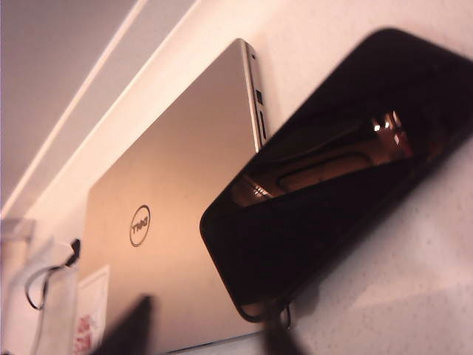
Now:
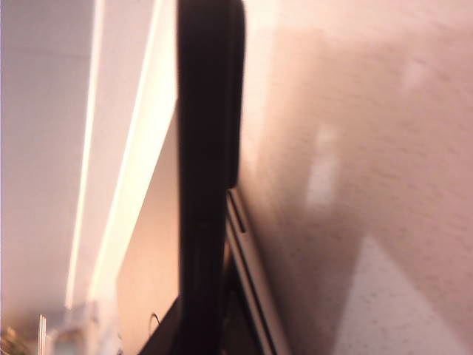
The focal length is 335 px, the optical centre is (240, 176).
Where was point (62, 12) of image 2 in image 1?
out of view
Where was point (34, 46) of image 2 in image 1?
out of view
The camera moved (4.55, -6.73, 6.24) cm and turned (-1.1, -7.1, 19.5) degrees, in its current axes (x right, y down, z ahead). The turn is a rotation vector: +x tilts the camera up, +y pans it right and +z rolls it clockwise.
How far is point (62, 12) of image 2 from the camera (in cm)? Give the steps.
Same point in image 1: out of view, so can't triangulate
Depth by eye ≈ 33.0 cm
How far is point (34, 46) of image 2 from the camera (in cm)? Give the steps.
Same point in image 1: out of view, so can't triangulate
Depth by eye ≈ 34.7 cm
